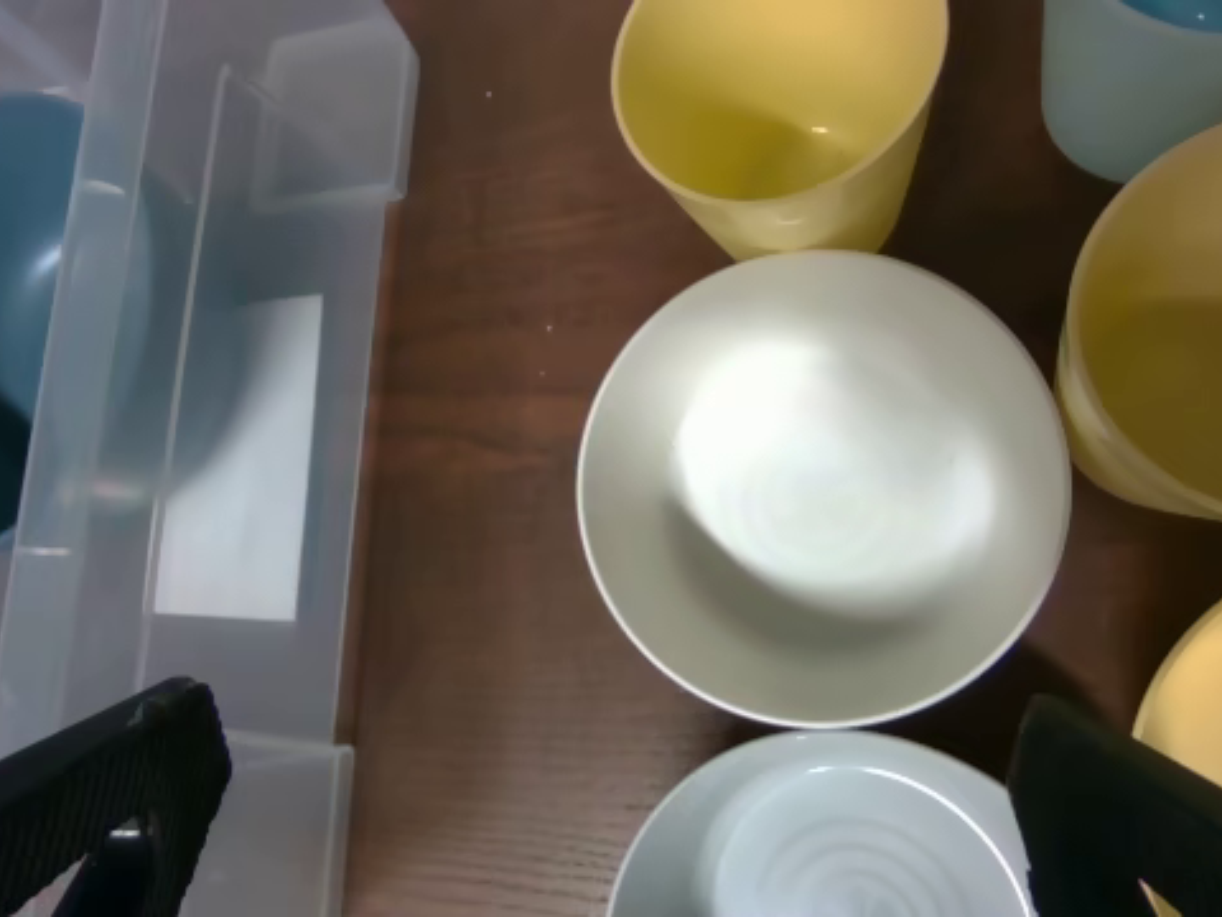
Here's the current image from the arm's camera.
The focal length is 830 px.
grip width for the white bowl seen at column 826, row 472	4.6 inches.
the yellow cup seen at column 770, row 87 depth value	9.6 inches.
